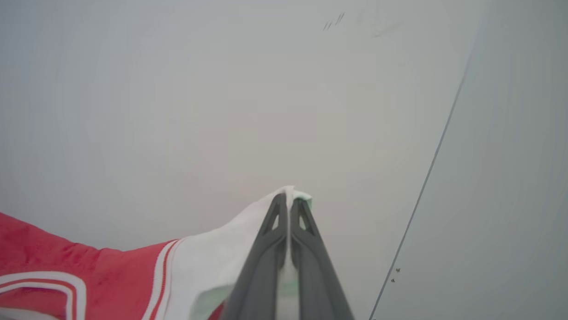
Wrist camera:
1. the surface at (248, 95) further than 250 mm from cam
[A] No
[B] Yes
[B] Yes
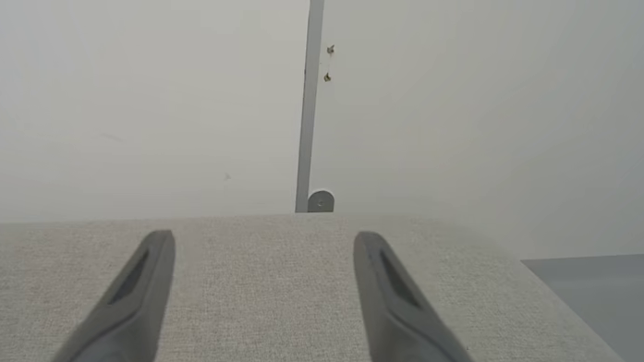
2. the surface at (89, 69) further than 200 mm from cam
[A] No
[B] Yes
[B] Yes
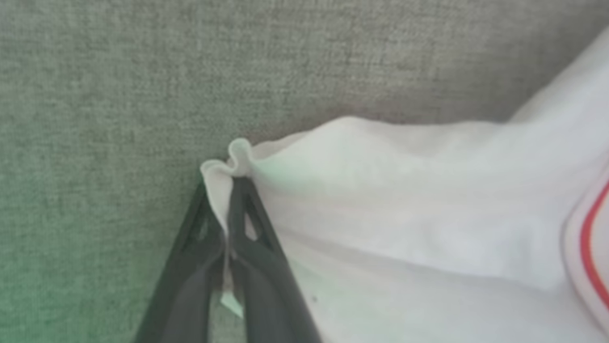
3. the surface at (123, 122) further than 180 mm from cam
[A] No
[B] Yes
[A] No
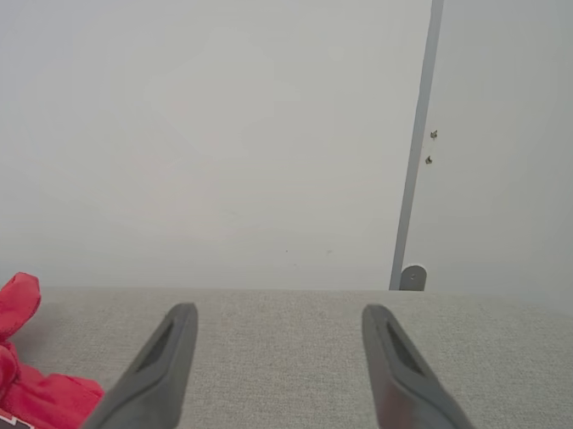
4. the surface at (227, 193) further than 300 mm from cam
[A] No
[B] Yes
[B] Yes
